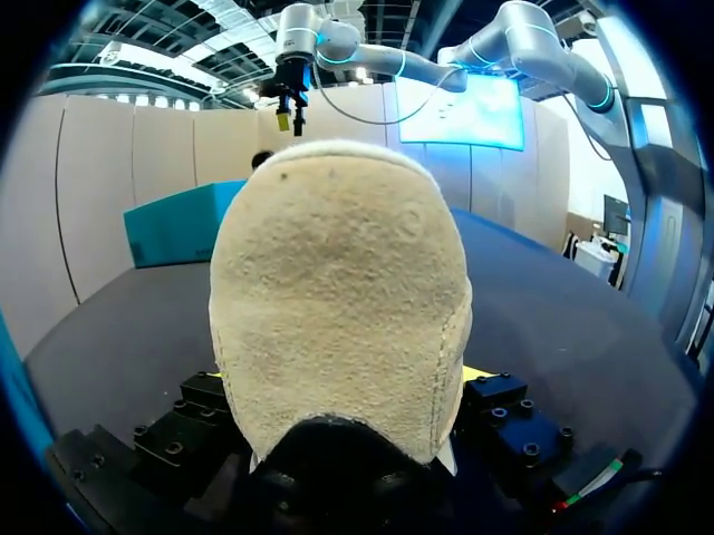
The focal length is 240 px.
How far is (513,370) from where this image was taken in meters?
0.13

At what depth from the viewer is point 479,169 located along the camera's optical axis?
1807 mm

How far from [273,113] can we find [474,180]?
90.08 inches

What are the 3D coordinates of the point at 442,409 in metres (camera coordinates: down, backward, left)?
(0.036, -0.051, -0.023)

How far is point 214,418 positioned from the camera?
52 mm

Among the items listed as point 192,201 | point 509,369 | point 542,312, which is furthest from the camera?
point 192,201

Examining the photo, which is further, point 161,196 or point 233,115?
point 233,115

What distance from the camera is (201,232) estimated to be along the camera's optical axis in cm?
36.1

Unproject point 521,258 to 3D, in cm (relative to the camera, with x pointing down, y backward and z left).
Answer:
(-2.6, -32.5, -28.0)

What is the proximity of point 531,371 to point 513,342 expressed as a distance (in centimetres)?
3.4

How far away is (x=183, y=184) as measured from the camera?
5.932 feet

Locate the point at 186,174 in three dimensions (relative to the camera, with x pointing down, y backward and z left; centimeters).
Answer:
(-101.0, -180.3, 171.8)

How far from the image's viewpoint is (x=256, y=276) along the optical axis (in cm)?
5.0

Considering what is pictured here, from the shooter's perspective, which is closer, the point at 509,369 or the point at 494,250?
the point at 509,369

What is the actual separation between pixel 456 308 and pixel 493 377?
4.5 centimetres

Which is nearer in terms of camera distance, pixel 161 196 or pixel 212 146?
pixel 161 196

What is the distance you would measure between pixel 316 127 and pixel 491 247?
2.38 metres

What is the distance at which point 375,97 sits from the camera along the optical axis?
1854 millimetres

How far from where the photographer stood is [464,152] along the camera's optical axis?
178.3cm

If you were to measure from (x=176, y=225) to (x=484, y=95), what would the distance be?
210.7cm

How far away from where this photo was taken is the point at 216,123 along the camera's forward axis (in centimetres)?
184.5

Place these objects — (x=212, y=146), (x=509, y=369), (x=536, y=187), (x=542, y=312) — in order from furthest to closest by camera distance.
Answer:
(x=212, y=146), (x=536, y=187), (x=542, y=312), (x=509, y=369)

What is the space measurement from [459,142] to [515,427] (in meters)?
2.01
